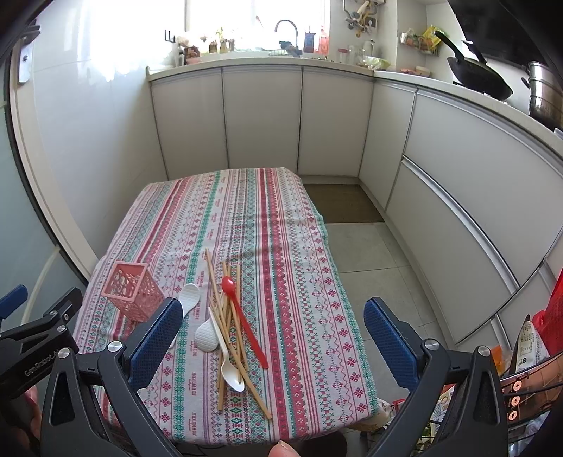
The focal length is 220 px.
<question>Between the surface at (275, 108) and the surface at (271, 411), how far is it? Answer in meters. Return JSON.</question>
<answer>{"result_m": 1.186}</answer>
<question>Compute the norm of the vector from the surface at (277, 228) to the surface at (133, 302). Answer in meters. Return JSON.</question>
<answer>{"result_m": 0.377}</answer>
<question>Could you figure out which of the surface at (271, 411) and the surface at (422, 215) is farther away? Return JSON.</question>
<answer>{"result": "surface at (422, 215)"}</answer>
